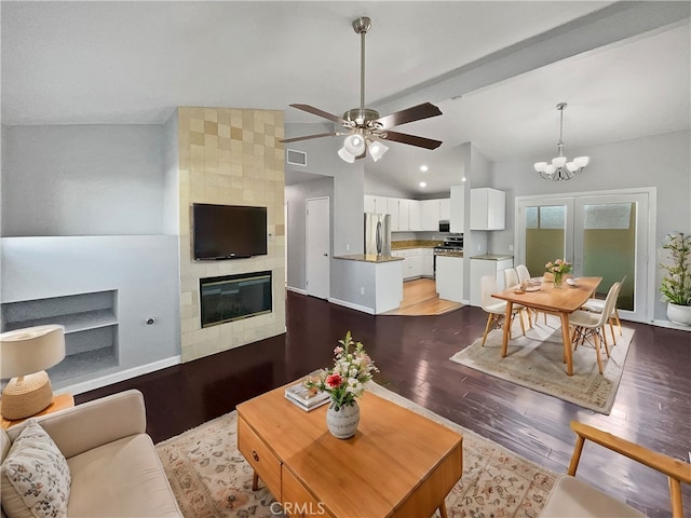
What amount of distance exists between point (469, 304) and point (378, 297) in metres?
1.89

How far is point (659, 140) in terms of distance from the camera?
15.5 feet

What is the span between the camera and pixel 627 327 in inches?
186

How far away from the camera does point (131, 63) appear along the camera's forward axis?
2516 mm

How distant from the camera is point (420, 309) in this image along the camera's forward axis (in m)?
5.82

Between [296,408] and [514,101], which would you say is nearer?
[296,408]

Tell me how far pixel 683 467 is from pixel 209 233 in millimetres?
3919

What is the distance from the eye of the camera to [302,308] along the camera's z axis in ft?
19.6

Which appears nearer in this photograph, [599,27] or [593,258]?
[599,27]

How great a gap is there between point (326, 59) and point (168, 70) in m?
1.38

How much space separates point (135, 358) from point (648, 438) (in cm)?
444

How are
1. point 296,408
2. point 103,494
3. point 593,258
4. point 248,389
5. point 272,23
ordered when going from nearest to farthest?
1. point 103,494
2. point 296,408
3. point 272,23
4. point 248,389
5. point 593,258

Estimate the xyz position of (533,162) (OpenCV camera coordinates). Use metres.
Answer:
(3.47, -1.78, 5.91)

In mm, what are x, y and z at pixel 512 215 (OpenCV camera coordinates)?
(3255, -853, 6266)

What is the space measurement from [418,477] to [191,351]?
310 cm

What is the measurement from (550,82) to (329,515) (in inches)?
187

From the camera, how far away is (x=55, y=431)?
1.58 m

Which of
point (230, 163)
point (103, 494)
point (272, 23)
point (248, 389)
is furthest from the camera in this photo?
point (230, 163)

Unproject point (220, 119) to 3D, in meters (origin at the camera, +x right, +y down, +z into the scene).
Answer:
(-1.46, -1.64, 3.76)

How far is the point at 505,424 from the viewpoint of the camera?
2439mm

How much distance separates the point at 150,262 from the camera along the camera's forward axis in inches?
133

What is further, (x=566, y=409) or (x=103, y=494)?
(x=566, y=409)

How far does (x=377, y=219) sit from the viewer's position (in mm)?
7777
